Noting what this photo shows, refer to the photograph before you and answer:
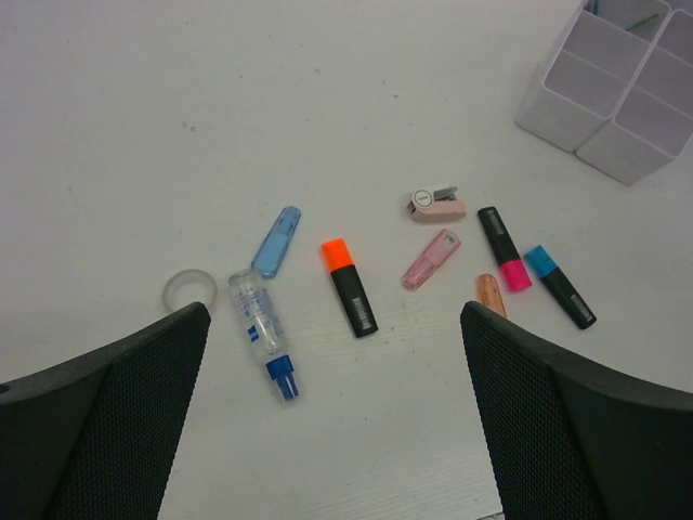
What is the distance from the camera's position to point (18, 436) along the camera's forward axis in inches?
2.58

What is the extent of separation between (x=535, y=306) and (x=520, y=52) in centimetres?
40.1

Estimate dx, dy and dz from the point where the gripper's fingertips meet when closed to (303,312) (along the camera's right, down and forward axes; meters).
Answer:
(-0.042, 0.026, 0.281)

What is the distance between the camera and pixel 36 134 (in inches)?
17.68

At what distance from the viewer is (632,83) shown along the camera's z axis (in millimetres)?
503

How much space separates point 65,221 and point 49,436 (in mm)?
427

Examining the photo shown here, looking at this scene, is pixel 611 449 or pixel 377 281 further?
pixel 377 281

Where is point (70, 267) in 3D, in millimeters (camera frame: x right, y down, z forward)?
(-274, 4, 405)

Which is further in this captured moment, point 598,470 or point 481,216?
point 481,216

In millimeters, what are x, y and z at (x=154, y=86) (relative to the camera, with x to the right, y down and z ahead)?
(-237, -211, 498)

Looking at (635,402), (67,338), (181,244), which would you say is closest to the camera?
(635,402)

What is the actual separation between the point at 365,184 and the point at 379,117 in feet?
0.342

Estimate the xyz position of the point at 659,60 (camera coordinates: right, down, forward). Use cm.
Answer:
(37.3, -24.7, 50.8)

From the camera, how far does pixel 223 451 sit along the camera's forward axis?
1.213 ft

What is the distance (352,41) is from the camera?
1.905 feet

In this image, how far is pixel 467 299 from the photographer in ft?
1.528

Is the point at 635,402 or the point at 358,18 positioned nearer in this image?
the point at 635,402

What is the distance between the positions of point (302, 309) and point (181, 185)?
0.623 ft

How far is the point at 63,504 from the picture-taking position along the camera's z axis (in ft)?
0.250

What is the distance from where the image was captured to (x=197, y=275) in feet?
1.357

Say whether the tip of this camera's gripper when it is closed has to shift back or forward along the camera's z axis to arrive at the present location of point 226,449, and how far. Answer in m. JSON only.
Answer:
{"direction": "forward", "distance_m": 0.223}

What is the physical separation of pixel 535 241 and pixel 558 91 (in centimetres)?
19.9

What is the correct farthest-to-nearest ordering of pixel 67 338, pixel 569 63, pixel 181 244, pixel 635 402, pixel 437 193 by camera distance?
1. pixel 569 63
2. pixel 437 193
3. pixel 181 244
4. pixel 67 338
5. pixel 635 402

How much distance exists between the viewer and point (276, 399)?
1.292 feet

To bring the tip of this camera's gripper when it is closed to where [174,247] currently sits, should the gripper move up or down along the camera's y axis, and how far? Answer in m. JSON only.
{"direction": "up", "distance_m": 0.040}

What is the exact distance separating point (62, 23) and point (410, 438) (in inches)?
24.57

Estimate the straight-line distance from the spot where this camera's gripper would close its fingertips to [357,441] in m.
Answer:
0.282
